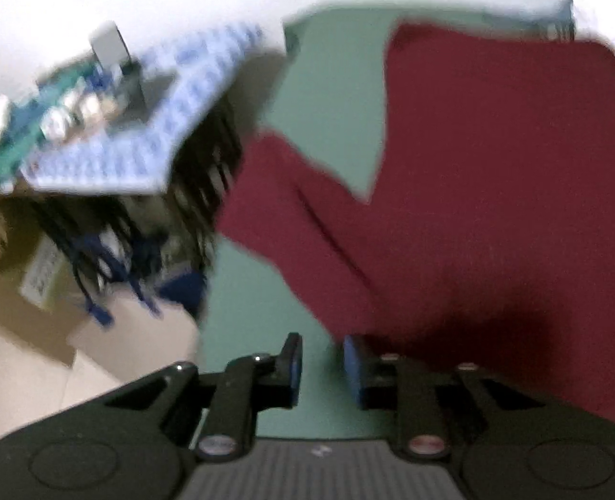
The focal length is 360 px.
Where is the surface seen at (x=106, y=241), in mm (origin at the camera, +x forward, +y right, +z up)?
(1199, -768, 36)

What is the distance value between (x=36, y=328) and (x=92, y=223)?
1.497 feet

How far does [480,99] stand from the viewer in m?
0.353

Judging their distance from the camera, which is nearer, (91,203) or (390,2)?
(390,2)

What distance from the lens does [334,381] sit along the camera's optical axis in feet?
0.692

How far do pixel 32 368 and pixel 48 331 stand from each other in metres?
0.309

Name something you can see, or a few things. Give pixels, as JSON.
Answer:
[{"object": "cardboard box", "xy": [13, 291]}]

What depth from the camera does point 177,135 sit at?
431mm

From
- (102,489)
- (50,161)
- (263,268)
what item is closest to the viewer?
(102,489)

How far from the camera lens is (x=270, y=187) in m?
0.304

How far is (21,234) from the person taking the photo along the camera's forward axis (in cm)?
92.7

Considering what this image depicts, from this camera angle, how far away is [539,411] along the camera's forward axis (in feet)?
0.203

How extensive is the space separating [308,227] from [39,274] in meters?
1.221

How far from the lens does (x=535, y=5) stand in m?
0.517

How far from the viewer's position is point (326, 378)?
0.701ft

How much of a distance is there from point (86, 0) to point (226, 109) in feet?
1.769

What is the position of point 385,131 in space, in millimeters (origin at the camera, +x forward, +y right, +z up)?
(338, 77, 120)

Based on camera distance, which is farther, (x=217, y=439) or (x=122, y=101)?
(x=122, y=101)
